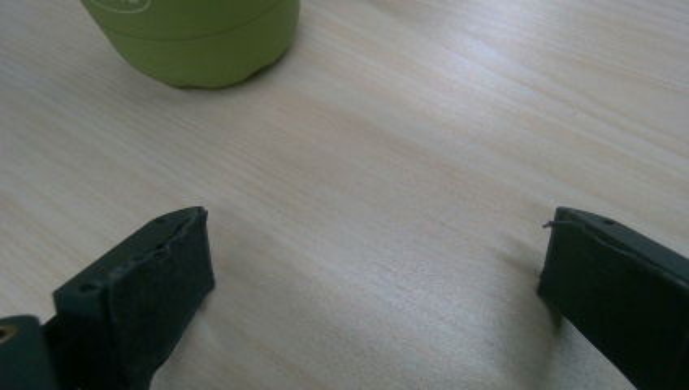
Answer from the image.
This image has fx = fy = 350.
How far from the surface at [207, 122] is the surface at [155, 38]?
About 30 millimetres
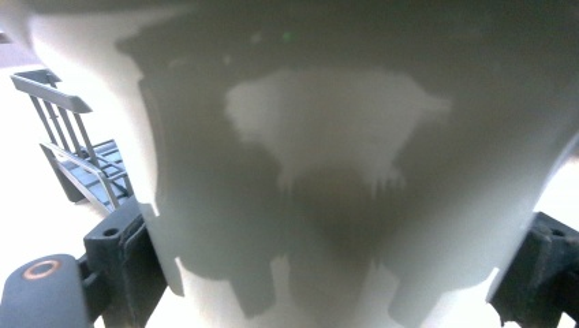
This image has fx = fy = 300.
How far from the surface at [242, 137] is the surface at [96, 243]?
About 42 millimetres
